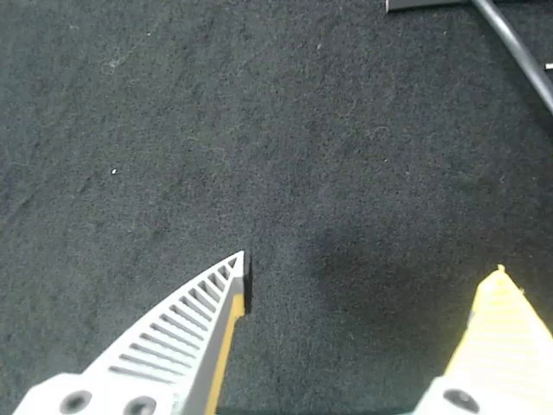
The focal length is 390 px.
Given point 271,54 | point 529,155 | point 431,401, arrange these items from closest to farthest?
point 431,401 → point 529,155 → point 271,54

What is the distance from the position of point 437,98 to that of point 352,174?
0.145 ft

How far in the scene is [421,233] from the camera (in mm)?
150

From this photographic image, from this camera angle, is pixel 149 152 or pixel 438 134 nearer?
pixel 438 134

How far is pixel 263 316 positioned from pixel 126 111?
4.38 inches

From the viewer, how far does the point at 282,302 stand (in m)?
0.16

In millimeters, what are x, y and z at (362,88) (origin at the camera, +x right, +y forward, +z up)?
(39, 161, 47)

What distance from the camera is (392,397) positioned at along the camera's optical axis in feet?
0.48

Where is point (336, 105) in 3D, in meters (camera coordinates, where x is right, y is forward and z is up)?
(0.028, 0.162, 0.040)

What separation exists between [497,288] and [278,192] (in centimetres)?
8.5

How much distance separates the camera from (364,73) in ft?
0.53

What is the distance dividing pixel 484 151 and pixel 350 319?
3.20 inches

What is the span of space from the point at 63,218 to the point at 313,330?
123 mm

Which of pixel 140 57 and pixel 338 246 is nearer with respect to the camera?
pixel 338 246

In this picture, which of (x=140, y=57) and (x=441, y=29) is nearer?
(x=441, y=29)

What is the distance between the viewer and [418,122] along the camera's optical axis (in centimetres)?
15.5

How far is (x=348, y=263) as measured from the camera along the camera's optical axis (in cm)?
15.4

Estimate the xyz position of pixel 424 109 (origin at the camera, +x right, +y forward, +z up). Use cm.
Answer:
(6.2, 15.5, 3.7)

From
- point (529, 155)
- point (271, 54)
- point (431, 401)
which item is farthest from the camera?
point (271, 54)

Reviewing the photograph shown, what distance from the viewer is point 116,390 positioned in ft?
0.24

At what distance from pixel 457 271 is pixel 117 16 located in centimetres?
18.7

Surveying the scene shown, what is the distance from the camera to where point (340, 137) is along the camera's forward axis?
16.0 centimetres

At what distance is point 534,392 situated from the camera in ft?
0.25
